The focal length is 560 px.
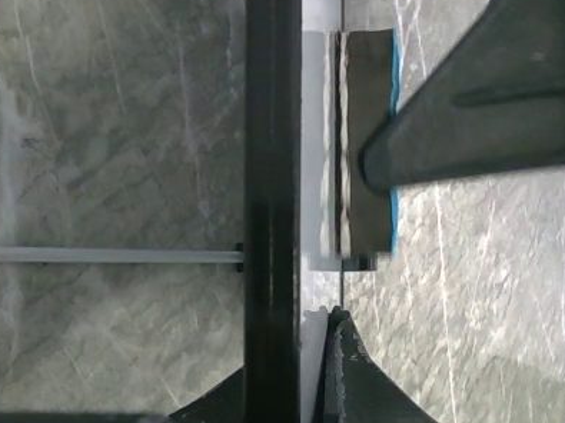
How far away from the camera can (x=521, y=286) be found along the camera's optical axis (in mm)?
446

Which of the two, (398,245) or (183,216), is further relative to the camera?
(398,245)

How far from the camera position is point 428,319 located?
34.7 cm

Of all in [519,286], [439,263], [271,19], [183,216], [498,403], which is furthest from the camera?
[519,286]

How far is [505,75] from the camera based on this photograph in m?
0.164

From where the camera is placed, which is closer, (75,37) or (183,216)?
(75,37)

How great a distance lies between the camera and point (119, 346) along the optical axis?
207 mm

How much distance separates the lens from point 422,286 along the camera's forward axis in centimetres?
34.5

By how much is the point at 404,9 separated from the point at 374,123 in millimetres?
201

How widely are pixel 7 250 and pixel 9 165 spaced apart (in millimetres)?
27

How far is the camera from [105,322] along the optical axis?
0.204 metres

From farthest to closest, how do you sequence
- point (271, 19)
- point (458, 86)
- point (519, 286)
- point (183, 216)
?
point (519, 286)
point (183, 216)
point (458, 86)
point (271, 19)

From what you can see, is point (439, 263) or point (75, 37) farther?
point (439, 263)

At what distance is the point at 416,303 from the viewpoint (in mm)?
339

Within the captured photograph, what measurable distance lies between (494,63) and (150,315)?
150mm

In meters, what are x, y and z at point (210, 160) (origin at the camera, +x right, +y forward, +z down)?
(-0.029, 0.240, -0.021)

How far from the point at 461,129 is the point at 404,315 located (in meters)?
0.185

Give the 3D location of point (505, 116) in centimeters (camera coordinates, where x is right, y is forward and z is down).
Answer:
(6.7, 16.5, -2.9)

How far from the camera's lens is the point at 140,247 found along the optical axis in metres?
0.216

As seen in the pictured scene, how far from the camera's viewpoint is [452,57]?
167 mm

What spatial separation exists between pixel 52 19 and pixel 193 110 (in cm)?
5.9

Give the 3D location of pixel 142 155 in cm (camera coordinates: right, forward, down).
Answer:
(-5.2, 21.9, -2.1)

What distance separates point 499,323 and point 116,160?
1.065 feet
